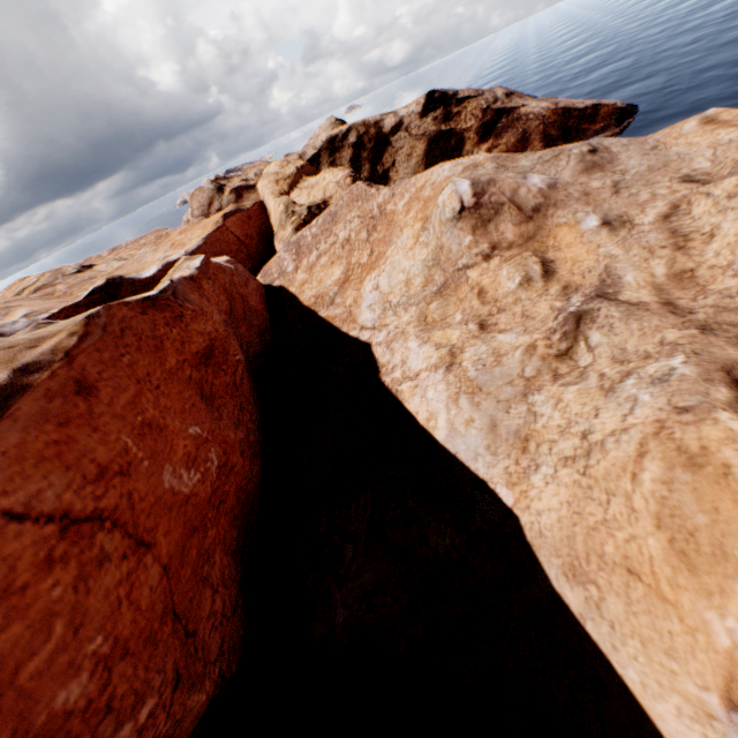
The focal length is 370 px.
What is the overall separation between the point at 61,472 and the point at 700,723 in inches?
435

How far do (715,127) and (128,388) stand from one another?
2107cm

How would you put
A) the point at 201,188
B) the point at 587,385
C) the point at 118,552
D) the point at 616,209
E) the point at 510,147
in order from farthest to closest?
the point at 201,188 → the point at 510,147 → the point at 616,209 → the point at 587,385 → the point at 118,552

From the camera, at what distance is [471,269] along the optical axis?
49.8 ft

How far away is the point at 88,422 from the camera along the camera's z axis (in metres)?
6.35

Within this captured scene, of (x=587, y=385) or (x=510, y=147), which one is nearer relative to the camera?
(x=587, y=385)

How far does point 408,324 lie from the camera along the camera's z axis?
16234 millimetres

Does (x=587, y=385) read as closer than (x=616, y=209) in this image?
Yes

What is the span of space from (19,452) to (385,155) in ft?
154

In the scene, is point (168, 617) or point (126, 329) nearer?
point (168, 617)

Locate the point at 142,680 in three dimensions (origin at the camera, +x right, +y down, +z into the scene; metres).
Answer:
(-3.60, 4.95, 5.86)

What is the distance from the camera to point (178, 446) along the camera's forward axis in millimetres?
8109

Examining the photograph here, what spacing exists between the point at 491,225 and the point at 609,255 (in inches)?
175

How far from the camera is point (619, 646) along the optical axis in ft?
23.4

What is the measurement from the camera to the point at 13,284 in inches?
1455

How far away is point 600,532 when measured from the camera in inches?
308

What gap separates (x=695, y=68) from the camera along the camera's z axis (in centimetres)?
4309

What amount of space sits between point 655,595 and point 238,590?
9.70 meters

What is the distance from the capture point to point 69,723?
4.68 m

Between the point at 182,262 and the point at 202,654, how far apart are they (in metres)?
14.8

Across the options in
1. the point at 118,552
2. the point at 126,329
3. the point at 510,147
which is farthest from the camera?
the point at 510,147

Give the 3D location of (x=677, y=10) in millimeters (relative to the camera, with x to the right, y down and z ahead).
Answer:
(63113, -73259, 75500)

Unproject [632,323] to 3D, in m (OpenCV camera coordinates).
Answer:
(7.26, -1.26, 10.17)
